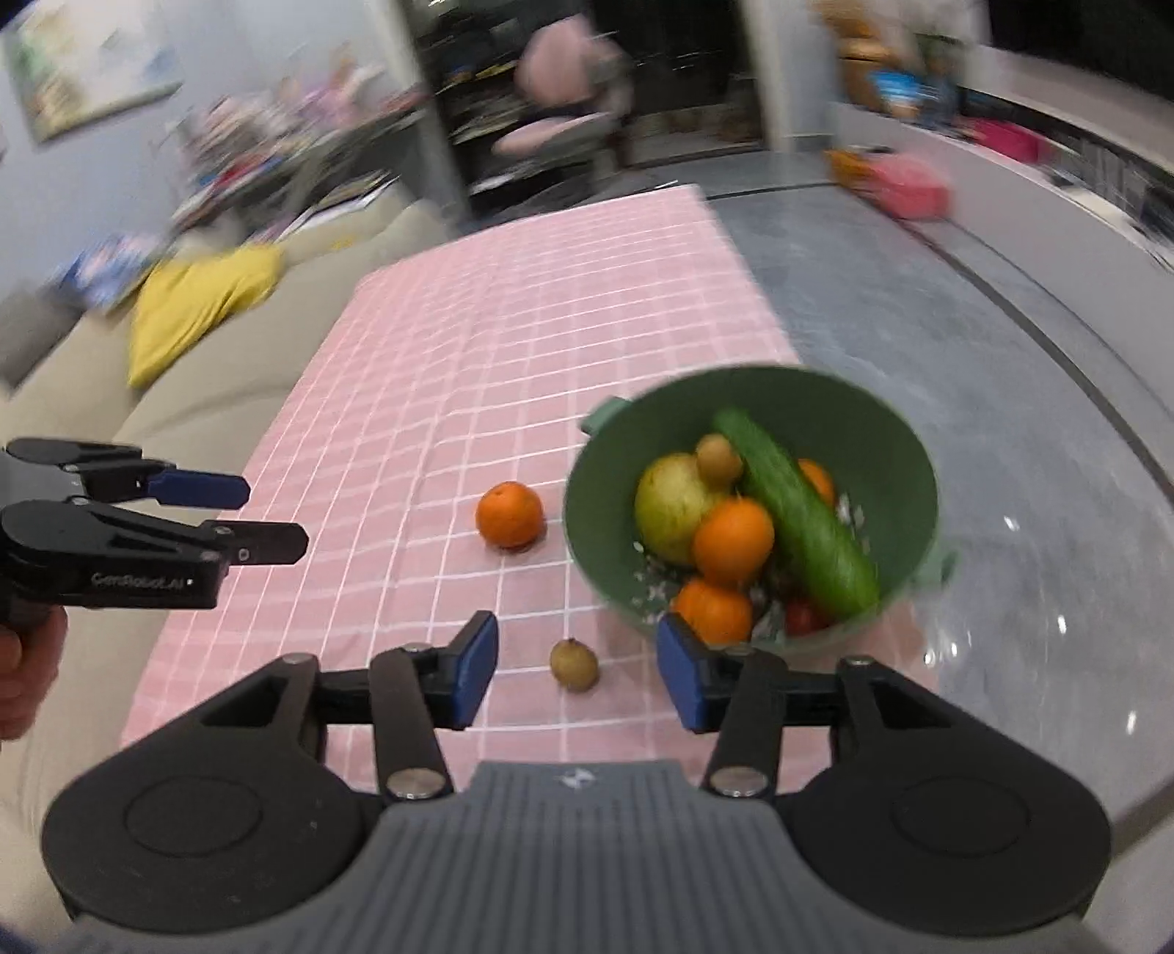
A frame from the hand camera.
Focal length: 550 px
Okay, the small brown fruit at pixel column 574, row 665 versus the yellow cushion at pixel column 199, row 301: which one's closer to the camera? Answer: The small brown fruit.
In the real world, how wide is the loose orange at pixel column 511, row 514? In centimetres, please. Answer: 4.9cm.
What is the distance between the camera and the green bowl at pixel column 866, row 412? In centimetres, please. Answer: 29.2cm.
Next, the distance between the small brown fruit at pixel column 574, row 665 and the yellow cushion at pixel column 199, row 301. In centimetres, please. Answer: 133.7cm.
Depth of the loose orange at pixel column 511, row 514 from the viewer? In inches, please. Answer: 14.6in.
